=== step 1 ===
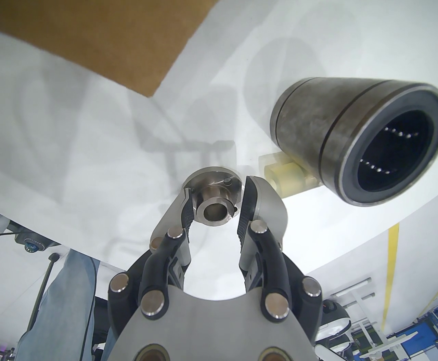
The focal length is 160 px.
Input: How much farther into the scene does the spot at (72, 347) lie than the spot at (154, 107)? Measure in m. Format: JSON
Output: {"answer_m": 0.239}
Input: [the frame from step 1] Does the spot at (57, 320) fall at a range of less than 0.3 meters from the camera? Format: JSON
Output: {"answer": false}
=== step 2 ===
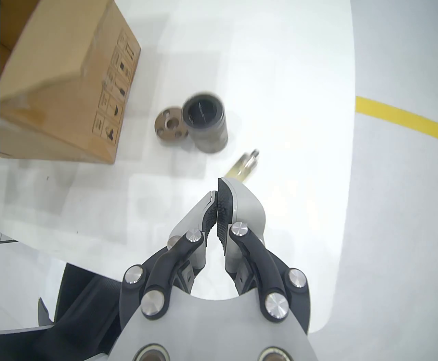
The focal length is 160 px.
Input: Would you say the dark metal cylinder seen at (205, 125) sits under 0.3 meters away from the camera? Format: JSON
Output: {"answer": true}
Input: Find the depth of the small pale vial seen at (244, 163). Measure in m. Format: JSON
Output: {"answer_m": 0.237}
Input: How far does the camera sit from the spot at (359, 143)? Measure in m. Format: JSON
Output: {"answer_m": 0.822}
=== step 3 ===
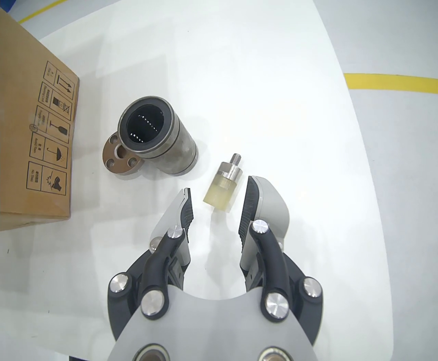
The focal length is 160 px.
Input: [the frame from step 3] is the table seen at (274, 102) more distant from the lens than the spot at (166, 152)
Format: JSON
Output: {"answer": true}
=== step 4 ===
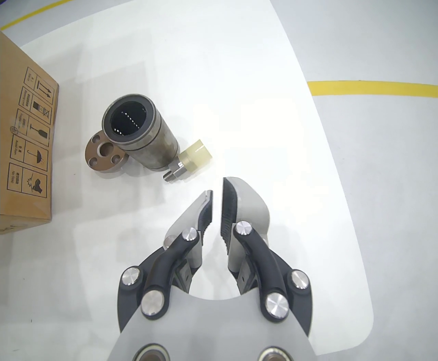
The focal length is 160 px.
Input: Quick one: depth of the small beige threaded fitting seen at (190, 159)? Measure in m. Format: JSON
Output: {"answer_m": 0.185}
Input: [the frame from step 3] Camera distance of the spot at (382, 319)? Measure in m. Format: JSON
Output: {"answer_m": 0.140}
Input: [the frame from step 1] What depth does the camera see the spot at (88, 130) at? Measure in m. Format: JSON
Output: {"answer_m": 0.116}
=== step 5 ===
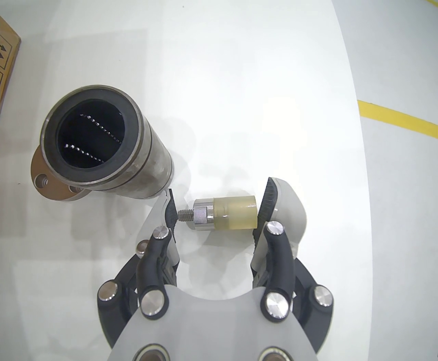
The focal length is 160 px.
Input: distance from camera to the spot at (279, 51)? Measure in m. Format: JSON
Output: {"answer_m": 0.171}
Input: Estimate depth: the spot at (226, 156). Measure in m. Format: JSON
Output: {"answer_m": 0.157}
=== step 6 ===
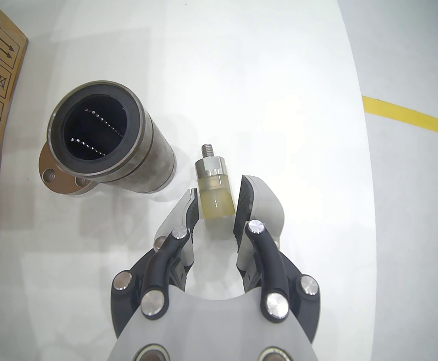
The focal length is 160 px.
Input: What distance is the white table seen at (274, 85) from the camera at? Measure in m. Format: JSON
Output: {"answer_m": 0.163}
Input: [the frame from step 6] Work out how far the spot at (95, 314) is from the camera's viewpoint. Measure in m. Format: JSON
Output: {"answer_m": 0.137}
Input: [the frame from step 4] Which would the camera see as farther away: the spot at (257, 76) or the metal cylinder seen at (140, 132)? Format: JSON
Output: {"answer": "spot at (257, 76)"}
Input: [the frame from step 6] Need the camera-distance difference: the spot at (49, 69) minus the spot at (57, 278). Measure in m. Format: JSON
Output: {"answer_m": 0.026}
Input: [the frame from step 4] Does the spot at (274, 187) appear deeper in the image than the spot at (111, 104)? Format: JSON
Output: {"answer": true}
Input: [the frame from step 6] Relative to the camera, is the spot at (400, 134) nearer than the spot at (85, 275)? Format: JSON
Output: {"answer": false}
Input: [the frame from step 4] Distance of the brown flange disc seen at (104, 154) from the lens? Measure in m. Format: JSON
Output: {"answer_m": 0.206}
